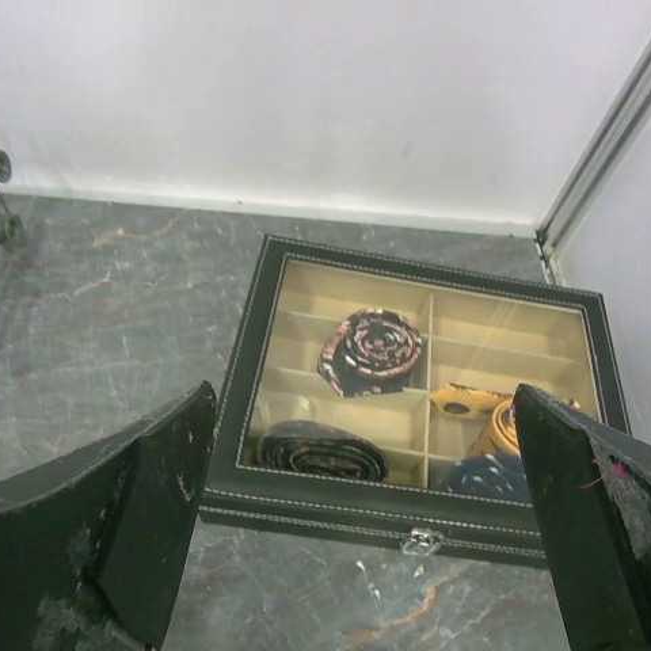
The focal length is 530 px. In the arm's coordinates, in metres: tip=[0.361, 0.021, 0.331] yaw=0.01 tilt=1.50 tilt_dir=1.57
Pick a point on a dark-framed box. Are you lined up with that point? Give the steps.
Dark-framed box: at (379, 366)
Spot straight below the gripper: (307, 597)
Error right in the picture ≈ 0.046 m
Error up in the picture ≈ 0.166 m
Picture right, in the arm's axes = (cos(yaw), sin(yaw)) = (cos(0.01), sin(0.01)) = (1.000, 0.010)
Picture up, in the arm's axes = (-sin(yaw), cos(yaw)) = (-0.010, 1.000)
Move = error right · picture right + error up · picture up = 0.046 · (1.000, 0.010) + 0.166 · (-0.010, 1.000) = (0.044, 0.166) m
New position = tip + move = (0.361, 0.021) + (0.044, 0.166) = (0.405, 0.187) m
Distance to move = √(0.044² + 0.166²) = 0.172 m
Lined up (within 0.02 m)? 0.172 ≥ 0.02, so no
